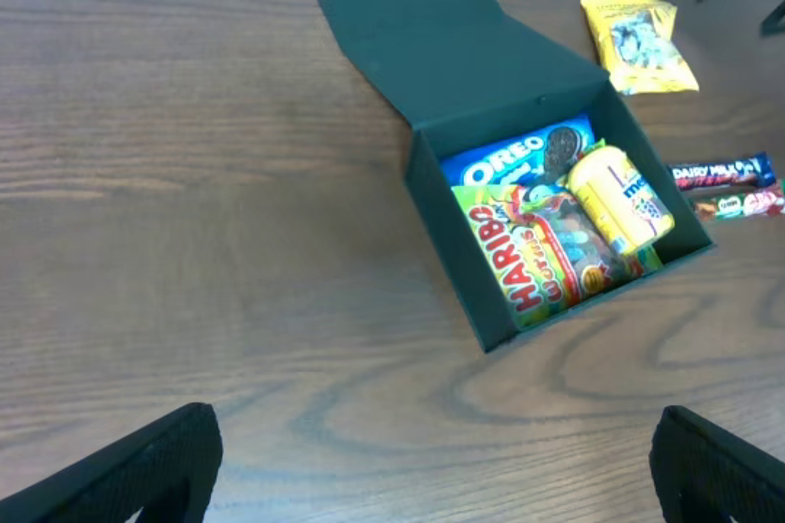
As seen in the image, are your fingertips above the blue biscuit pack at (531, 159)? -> No.
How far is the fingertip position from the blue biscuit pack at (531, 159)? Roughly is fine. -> Approximately 15 inches.
